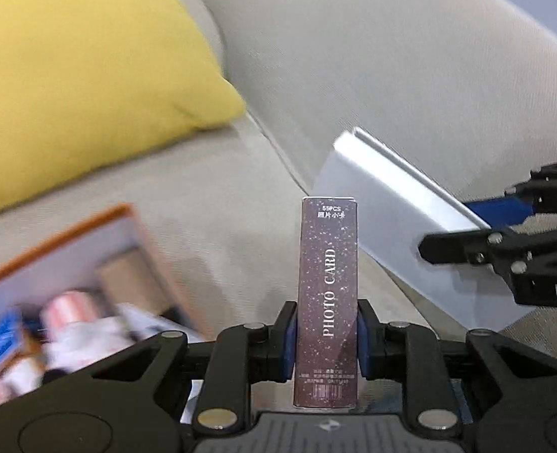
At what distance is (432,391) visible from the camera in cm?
6.7

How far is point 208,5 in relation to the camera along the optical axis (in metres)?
0.526

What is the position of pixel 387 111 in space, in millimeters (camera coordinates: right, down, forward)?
(103, -112, 340)

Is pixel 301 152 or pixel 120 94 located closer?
pixel 120 94

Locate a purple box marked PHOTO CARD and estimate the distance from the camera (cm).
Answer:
(327, 302), 13.4 cm

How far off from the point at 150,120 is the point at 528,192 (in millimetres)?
351

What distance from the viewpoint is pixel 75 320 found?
0.232m

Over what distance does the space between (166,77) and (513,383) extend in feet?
1.306

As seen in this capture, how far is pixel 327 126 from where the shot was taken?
40.9cm

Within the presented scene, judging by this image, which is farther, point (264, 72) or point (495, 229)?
point (264, 72)

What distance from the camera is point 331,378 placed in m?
0.123

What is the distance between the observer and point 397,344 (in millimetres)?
102

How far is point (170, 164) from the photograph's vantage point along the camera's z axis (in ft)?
1.326

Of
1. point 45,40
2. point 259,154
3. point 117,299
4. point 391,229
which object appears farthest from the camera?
point 259,154

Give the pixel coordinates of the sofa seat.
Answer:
[206, 196]

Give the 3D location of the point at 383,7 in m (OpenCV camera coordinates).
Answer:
(0.097, -0.217, 0.313)

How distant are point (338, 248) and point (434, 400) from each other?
8.3cm

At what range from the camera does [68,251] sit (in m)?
0.218

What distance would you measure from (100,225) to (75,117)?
175 millimetres
